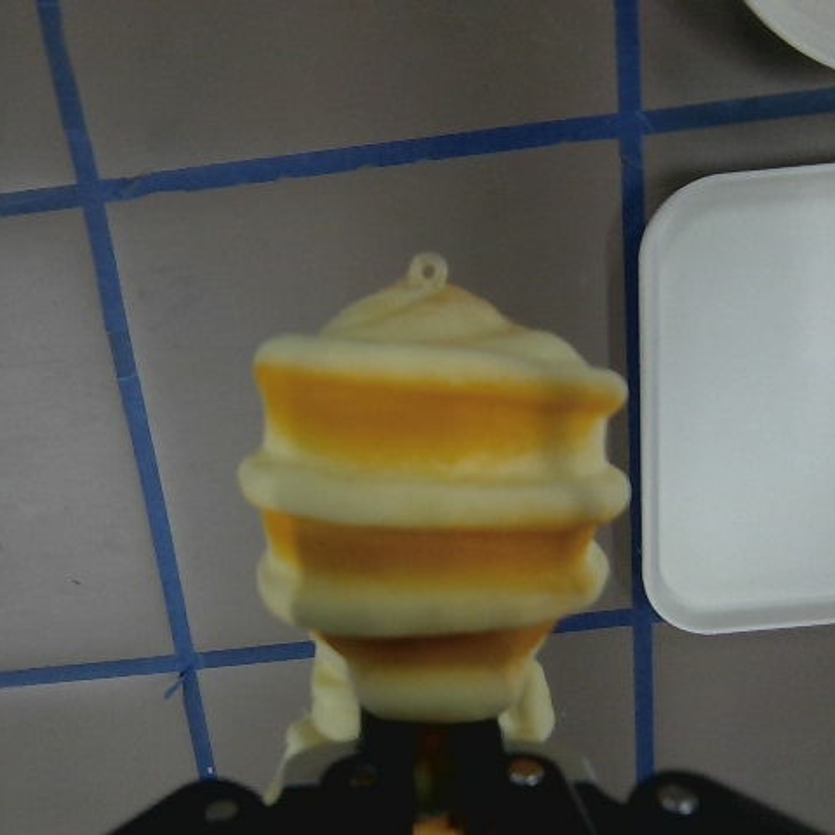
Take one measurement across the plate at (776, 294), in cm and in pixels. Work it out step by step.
Actual span ≈ 22.5 cm
Edges: (776, 171), (776, 627)
Span in the image = 627 - 171 = 456 px
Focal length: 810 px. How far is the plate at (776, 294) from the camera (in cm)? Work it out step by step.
Depth = focal length * actual span / span in the image = 810 * 22.5 / 456 = 40.0 cm
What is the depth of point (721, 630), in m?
0.41
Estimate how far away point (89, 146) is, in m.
0.35
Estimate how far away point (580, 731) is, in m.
0.44
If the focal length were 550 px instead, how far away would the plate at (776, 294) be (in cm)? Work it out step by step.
Depth = focal length * actual span / span in the image = 550 * 22.5 / 456 = 27.1 cm
